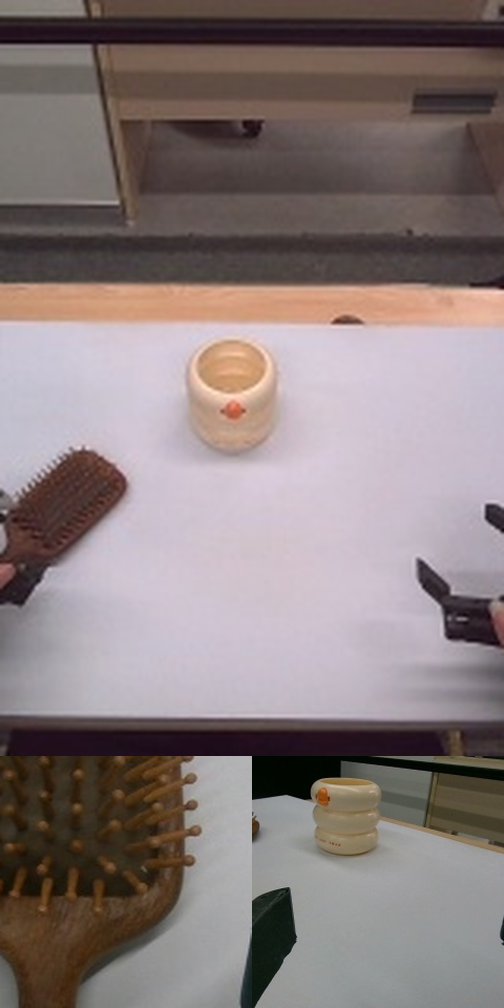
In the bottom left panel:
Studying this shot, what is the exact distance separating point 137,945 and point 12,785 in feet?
0.216

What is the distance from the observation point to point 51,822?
0.404 ft

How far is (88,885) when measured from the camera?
123mm

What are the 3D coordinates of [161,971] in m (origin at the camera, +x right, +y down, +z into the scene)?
(0.011, 0.029, 0.136)

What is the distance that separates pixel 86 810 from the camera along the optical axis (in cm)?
12.0

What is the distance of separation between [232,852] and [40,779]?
0.073 metres

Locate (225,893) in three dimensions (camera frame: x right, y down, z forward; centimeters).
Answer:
(3.2, 0.4, 14.7)

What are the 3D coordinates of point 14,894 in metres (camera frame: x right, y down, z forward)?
(-0.033, 0.004, 0.118)

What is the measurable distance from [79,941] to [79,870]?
0.069 feet

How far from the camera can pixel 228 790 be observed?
0.159 metres

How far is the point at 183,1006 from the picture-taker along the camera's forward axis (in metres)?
0.134

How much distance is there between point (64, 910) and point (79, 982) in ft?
0.074

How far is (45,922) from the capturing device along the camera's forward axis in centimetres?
12.0

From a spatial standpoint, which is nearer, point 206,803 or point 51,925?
point 51,925

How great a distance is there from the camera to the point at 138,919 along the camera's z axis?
126mm

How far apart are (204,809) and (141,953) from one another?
2.23 inches

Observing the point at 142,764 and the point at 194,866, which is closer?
the point at 142,764

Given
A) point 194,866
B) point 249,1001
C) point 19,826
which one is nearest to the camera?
point 249,1001

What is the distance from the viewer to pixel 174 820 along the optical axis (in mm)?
119

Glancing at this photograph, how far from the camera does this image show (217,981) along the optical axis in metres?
0.137

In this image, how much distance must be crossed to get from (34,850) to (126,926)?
3.6cm

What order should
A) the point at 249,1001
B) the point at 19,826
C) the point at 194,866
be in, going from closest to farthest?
the point at 249,1001, the point at 19,826, the point at 194,866

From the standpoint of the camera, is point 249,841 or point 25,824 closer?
point 25,824
